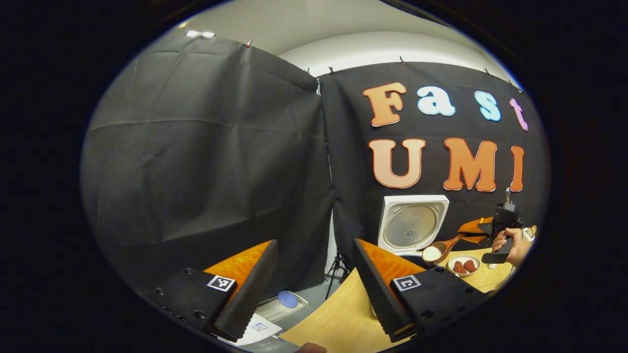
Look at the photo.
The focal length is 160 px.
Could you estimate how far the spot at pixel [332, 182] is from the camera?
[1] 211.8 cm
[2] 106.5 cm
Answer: [2]
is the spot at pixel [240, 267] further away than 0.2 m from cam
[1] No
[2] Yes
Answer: [1]
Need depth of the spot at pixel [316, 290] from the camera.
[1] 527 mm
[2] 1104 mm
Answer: [2]
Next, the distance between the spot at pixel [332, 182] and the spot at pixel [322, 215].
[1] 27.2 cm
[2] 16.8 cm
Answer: [1]
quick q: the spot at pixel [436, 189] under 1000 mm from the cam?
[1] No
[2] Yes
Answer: [2]
